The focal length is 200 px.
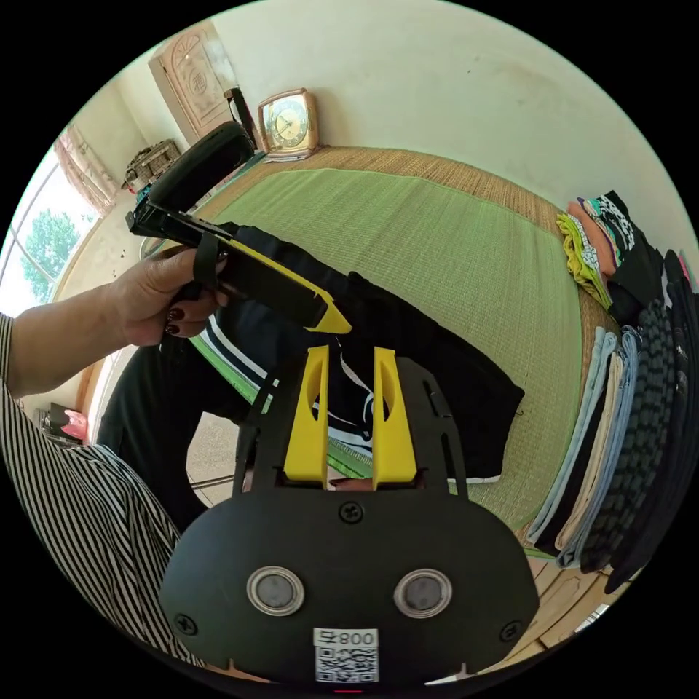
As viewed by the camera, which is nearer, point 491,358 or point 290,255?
point 491,358

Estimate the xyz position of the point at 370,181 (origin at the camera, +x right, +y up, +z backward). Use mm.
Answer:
(51, 498, -462)

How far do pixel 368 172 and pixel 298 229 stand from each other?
331 mm

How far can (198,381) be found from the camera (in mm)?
371

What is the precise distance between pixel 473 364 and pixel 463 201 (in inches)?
17.58

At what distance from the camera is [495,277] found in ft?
0.99

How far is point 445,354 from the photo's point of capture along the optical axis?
25.5 centimetres

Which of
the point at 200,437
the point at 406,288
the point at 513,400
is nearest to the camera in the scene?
the point at 513,400

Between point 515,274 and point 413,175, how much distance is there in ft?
1.40

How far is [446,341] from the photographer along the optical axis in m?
0.26

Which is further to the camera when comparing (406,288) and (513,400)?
(406,288)

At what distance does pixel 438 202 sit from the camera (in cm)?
39.3

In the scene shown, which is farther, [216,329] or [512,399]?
[216,329]

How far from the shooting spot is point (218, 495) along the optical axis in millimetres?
738

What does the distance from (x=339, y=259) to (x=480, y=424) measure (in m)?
0.36

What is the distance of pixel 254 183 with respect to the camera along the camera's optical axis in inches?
24.08

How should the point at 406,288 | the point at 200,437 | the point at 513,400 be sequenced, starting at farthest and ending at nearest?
1. the point at 200,437
2. the point at 406,288
3. the point at 513,400

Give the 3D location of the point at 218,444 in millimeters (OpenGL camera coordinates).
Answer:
(-664, -440, -833)

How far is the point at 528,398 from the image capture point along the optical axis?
228 millimetres

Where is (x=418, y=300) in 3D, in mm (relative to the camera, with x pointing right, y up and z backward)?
(104, 88, -308)

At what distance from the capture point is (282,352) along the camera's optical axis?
293mm

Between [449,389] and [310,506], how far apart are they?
0.24 meters

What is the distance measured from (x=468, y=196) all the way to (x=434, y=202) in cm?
12.1
